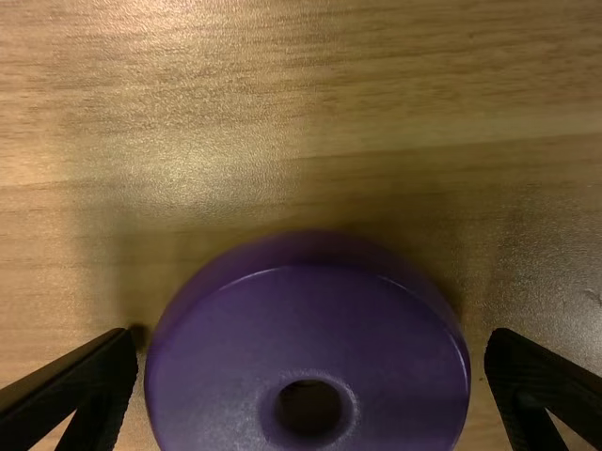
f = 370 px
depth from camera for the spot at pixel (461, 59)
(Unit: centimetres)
about 7.9 cm
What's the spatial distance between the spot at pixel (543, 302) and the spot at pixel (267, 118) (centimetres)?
about 8.6 cm
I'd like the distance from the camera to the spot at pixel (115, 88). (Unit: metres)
about 0.078 m
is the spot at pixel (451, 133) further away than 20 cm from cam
nope
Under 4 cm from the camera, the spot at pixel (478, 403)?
nope
